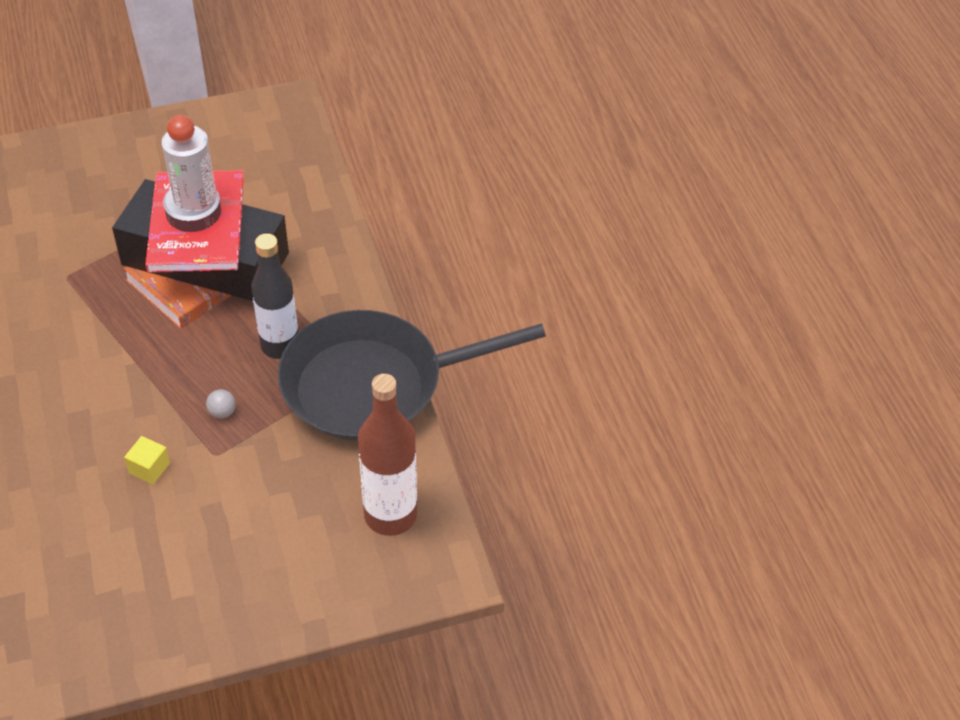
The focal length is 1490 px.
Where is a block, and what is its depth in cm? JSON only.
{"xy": [147, 460], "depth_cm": 211.7}
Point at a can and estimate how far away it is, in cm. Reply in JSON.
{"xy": [190, 171], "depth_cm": 218.5}
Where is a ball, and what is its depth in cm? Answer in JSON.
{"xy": [180, 128], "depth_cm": 214.0}
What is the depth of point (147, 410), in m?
2.224
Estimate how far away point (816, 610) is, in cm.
290.8
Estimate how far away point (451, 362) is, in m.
2.242
